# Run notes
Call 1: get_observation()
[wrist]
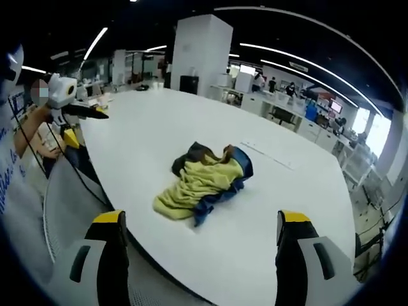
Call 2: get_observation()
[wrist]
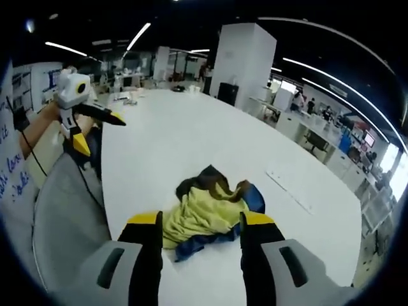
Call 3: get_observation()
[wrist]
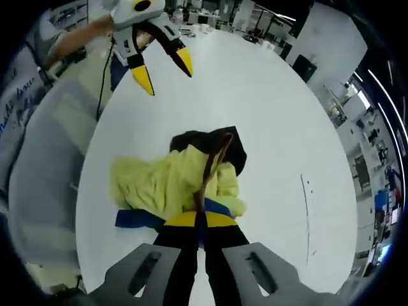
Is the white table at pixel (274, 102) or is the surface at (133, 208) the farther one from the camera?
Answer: the white table at pixel (274, 102)
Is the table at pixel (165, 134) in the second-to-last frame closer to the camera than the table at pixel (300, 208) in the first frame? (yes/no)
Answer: no
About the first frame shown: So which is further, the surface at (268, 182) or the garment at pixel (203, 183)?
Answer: the surface at (268, 182)
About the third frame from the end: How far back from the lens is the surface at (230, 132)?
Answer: 71.0cm
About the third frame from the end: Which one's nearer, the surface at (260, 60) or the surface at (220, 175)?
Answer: the surface at (220, 175)
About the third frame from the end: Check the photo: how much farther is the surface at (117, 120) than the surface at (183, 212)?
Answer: 39.7cm
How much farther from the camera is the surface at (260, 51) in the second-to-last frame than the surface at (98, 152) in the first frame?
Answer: 172.1cm
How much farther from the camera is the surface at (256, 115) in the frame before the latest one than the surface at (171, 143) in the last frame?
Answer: 288.6cm
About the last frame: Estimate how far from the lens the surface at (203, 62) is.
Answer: 49.4cm
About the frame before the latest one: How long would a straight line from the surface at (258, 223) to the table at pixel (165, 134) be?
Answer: 61.6cm
